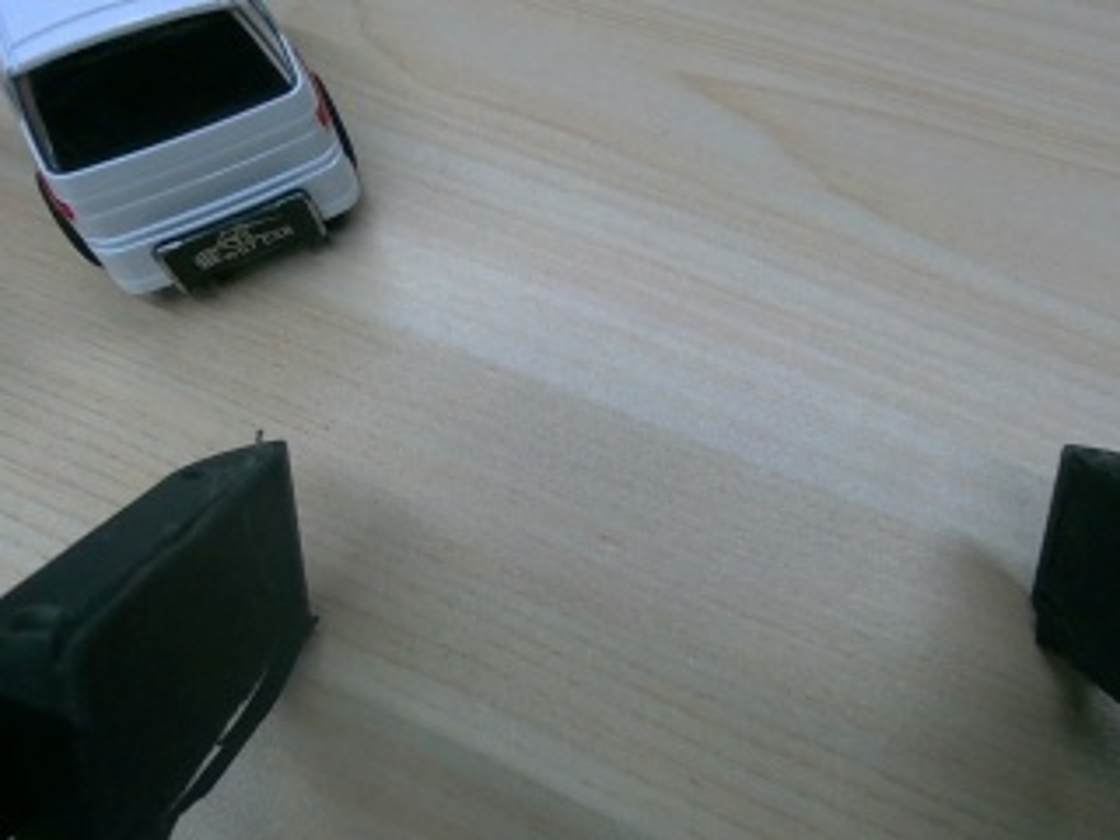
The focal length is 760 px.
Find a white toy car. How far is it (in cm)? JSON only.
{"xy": [183, 127], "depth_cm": 10.0}
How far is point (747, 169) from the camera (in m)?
0.130
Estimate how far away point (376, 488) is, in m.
0.103
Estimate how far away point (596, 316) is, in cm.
11.6
